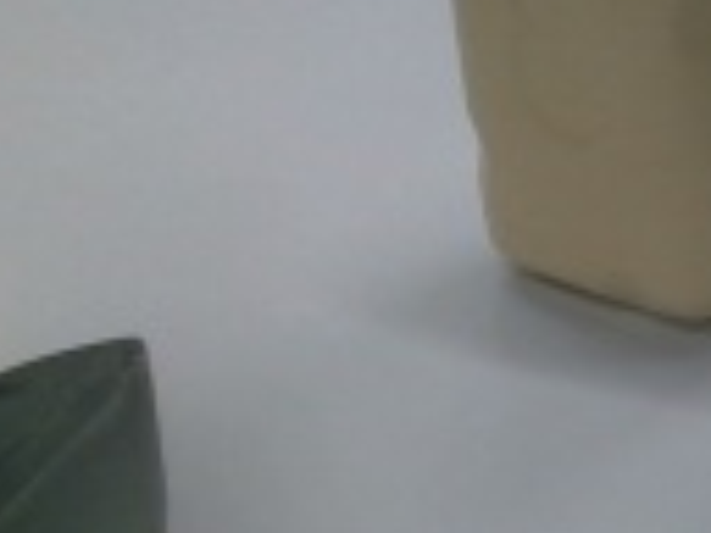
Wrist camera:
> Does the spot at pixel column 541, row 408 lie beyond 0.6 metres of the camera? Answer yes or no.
No.
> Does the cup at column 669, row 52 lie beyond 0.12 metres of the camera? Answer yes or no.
Yes.
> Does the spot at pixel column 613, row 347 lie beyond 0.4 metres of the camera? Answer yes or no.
No.
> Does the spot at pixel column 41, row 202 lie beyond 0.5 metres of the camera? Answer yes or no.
No.
